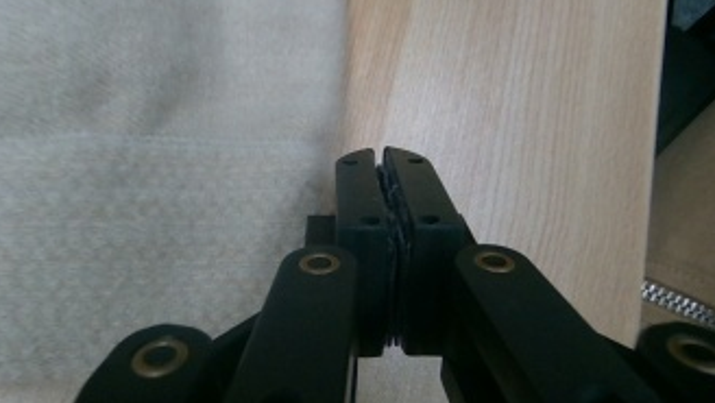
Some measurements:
The scene depth at the spot at pixel <14, 107> is 9.1 cm.
The photo places the spot at pixel <668, 221> at a depth of 18.1 cm.
The estimated distance from the spot at pixel <668, 221> to the spot at pixel <637, 362> is 14.6 cm.
Between the spot at pixel <3, 288> and the spot at pixel <559, 153>, the greater distance from the camera belongs to the spot at pixel <559, 153>.
The spot at pixel <179, 44> lies at roughly 11.5 cm from the camera.
